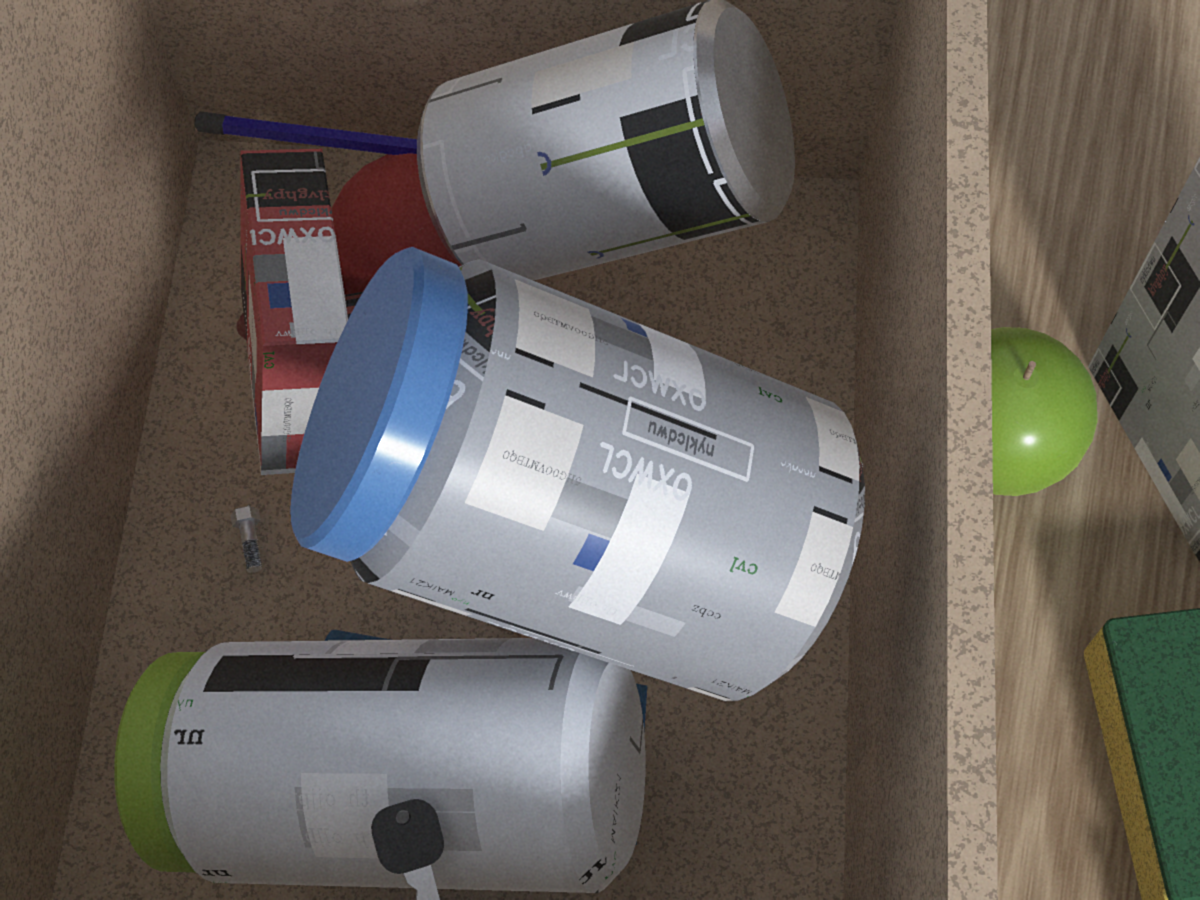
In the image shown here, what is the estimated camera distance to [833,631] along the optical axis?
2.238 ft

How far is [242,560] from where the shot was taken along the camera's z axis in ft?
2.279

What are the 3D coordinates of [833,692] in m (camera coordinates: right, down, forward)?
(0.086, 0.089, 0.673)

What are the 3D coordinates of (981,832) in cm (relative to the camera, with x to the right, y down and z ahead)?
(9.0, 9.1, 43.4)

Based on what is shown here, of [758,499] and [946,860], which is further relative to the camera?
[758,499]

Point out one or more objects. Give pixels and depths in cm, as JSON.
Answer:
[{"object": "box", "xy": [287, 293], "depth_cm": 58.4}, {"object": "jar", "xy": [372, 740], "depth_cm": 50.7}]

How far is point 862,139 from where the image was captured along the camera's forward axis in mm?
734

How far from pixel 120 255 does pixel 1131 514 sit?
393mm

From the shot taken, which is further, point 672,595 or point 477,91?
point 477,91

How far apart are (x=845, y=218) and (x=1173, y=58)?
6.57 inches

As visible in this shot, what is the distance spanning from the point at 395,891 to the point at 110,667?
136mm

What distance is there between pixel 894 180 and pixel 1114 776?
22.7 cm

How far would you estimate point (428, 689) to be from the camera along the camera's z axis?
1.676 ft

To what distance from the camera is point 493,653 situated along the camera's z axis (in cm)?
51.8

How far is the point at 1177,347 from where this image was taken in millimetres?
651

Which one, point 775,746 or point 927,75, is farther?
point 775,746

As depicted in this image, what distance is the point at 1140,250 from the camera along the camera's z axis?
2.463 ft

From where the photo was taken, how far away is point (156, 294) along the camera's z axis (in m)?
0.723
